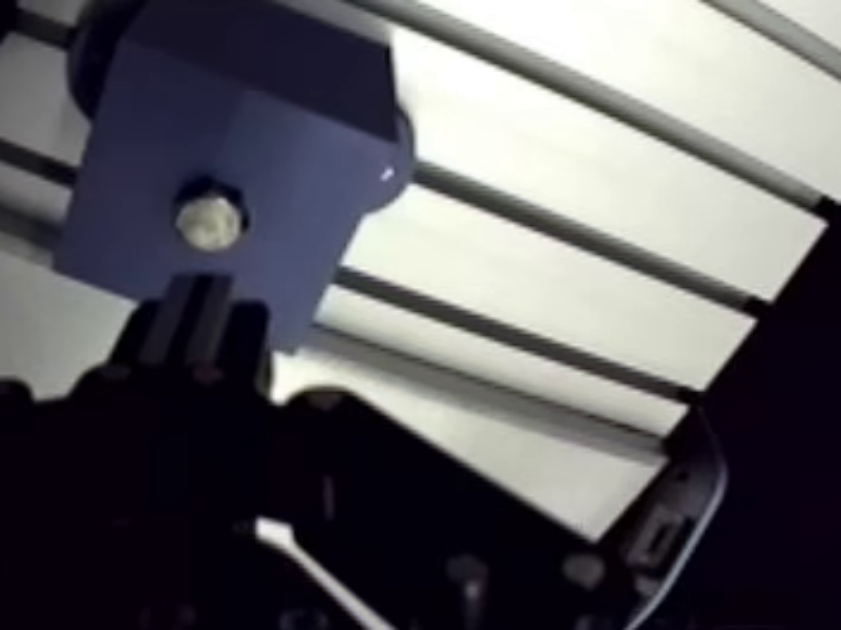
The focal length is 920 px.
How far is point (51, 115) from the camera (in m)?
0.302
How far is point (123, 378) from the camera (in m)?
0.132
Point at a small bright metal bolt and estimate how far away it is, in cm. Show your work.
Location: (209, 218)
Edges: (189, 201), (233, 245)
Span in pixels = √((233 - 189)² + (245 - 201)²) = 62 px
Actual span ≈ 1.6 cm
Distance from the camera = focal length · actual span / span in pixels = 920 · 1.6 / 62 = 23.7 cm
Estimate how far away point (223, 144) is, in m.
0.231
